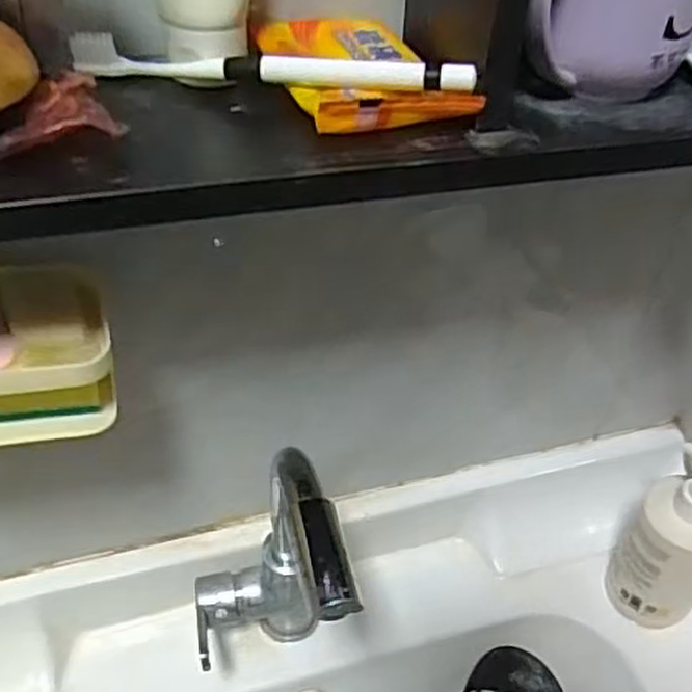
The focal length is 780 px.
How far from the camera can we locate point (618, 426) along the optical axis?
29.83 inches

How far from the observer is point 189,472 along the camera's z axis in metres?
0.61

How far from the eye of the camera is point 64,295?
43.1 centimetres

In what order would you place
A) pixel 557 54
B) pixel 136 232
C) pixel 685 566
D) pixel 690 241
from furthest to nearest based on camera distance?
1. pixel 690 241
2. pixel 685 566
3. pixel 136 232
4. pixel 557 54

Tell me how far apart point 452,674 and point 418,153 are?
501mm

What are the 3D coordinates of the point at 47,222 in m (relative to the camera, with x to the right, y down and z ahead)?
(-0.119, -0.047, 0.332)

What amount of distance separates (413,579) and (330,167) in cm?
45.4

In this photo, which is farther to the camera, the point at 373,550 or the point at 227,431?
the point at 373,550

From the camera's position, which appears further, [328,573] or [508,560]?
[508,560]

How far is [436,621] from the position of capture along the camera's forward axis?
68.2 centimetres

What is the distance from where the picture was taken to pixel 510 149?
35.1cm

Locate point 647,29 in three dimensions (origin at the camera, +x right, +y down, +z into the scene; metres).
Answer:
(0.137, -0.140, 0.363)

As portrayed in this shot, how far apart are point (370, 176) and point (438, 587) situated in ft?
1.50

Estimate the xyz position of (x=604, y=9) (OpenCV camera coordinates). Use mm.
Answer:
(116, -147, 362)

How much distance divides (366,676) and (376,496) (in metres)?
0.16

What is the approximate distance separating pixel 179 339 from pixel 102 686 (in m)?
0.31

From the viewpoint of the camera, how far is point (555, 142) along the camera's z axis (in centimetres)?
36.5

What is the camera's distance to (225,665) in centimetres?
63.0

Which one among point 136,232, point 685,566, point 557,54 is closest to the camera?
point 557,54

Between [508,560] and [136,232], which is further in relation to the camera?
[508,560]

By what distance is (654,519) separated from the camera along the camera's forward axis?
58.8 centimetres

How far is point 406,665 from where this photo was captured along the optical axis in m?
0.67

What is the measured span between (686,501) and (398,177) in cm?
39.1
